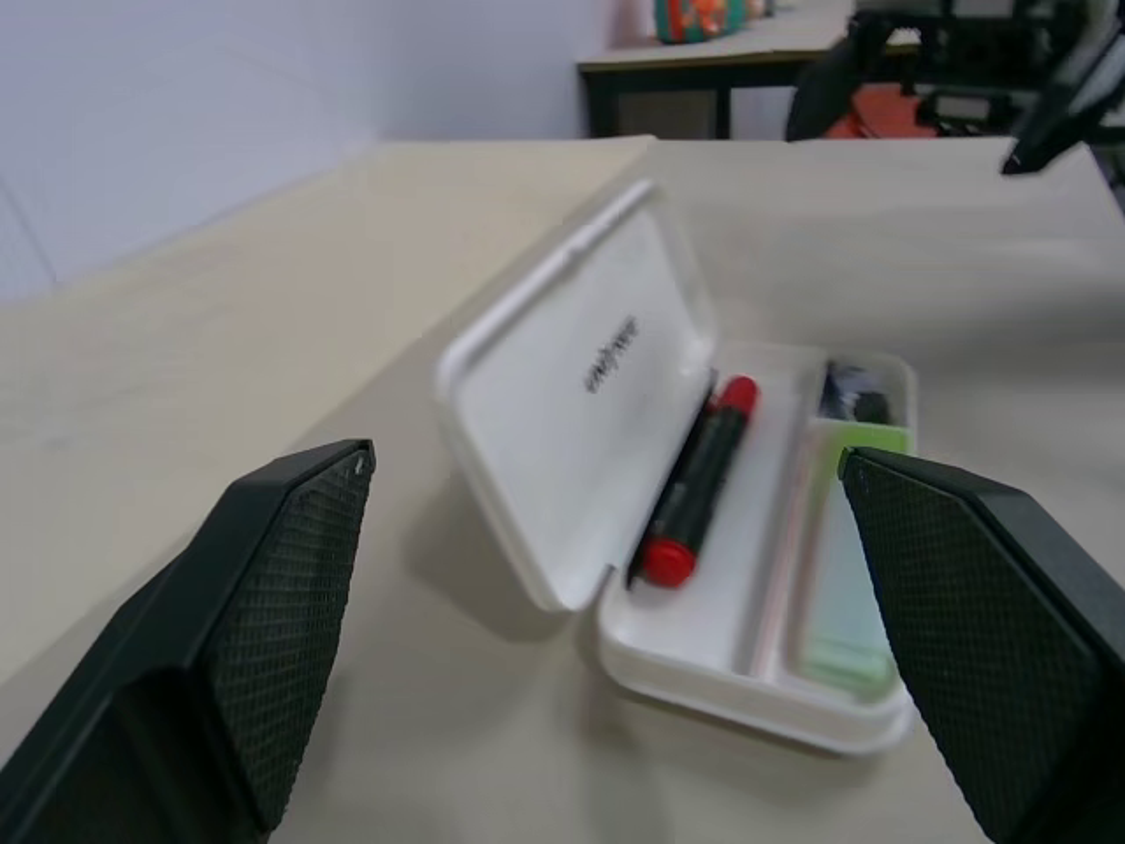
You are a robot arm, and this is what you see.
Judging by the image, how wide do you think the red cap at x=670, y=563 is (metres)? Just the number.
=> 0.016
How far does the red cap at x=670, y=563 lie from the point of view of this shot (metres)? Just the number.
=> 0.214
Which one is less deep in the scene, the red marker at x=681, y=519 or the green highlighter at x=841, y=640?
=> green highlighter
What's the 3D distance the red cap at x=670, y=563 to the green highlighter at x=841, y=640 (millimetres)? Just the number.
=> 53
